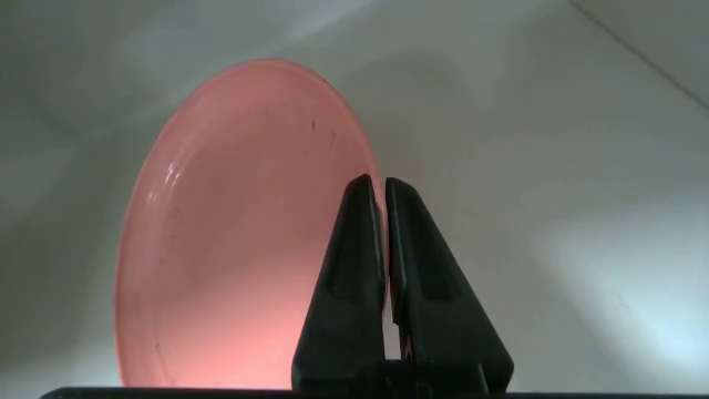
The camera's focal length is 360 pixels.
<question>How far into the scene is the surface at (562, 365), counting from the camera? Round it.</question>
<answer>I'd estimate 13 cm.</answer>
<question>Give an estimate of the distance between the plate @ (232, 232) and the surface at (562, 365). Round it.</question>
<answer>Around 15 cm, point to point.</answer>
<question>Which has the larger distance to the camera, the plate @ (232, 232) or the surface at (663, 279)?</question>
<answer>Probably the plate @ (232, 232).</answer>
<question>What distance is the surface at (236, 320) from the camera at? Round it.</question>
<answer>Around 17 cm.</answer>
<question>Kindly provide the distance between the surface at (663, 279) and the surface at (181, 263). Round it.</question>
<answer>Straight line: 22 cm.</answer>
